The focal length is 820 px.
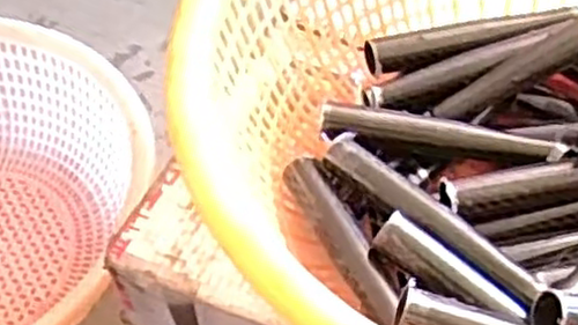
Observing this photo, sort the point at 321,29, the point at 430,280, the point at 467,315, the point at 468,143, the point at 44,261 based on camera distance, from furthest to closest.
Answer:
the point at 44,261 → the point at 321,29 → the point at 468,143 → the point at 430,280 → the point at 467,315

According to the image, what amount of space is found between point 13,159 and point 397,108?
0.538 metres

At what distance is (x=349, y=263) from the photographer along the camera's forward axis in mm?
420

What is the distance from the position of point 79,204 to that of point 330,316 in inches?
23.36

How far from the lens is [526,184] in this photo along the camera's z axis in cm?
44.7

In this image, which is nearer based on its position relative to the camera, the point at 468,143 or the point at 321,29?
the point at 468,143

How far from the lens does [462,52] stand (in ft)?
1.671

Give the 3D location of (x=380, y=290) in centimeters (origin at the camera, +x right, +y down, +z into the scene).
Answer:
(4.6, 6.4, 40.2)

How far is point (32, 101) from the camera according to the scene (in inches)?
34.44

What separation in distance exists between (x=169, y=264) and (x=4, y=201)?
453 millimetres

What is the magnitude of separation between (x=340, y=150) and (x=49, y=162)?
0.513 metres

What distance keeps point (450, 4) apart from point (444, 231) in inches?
8.11

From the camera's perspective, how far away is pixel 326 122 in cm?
47.9

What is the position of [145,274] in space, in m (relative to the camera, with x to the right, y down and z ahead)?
(-0.081, 0.064, 0.474)

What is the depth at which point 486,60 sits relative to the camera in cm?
50.0

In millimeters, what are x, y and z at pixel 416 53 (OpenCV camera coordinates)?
(80, -68, 512)

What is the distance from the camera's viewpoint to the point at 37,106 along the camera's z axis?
34.46 inches

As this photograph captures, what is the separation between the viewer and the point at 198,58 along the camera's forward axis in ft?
1.342

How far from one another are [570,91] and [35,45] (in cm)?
53.0

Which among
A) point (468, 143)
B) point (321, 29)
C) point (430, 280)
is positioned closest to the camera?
point (430, 280)

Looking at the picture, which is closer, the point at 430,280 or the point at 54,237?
the point at 430,280

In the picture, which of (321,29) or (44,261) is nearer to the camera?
(321,29)

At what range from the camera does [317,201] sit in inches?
17.77
